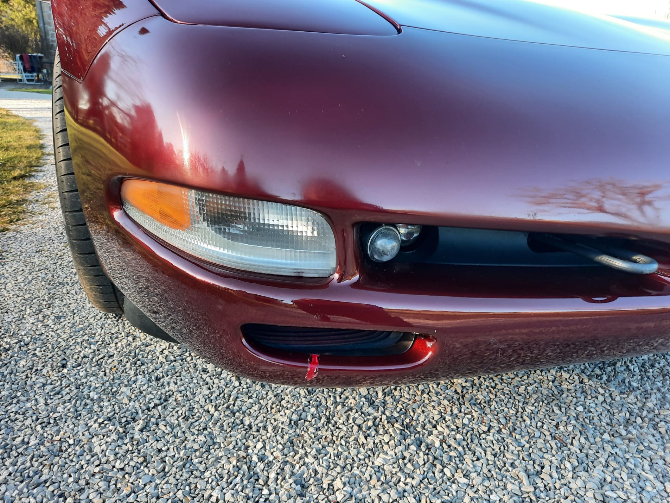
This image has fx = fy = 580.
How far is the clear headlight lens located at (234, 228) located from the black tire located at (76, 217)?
Around 460 mm
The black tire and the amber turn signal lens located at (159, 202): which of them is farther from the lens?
The black tire
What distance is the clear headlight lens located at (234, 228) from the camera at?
Around 745 mm
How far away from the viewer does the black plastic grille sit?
Around 810 mm
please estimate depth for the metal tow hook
Around 831 mm
